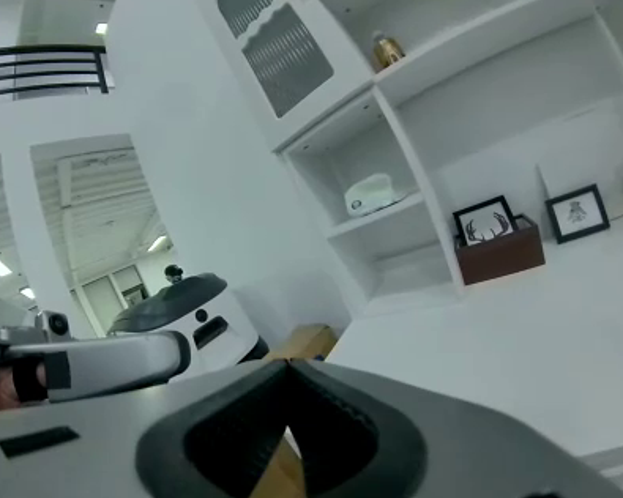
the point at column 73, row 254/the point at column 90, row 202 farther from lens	point at column 73, row 254
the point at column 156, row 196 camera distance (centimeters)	154
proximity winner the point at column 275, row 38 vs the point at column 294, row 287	point at column 275, row 38
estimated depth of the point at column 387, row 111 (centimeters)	44
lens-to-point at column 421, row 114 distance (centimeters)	61
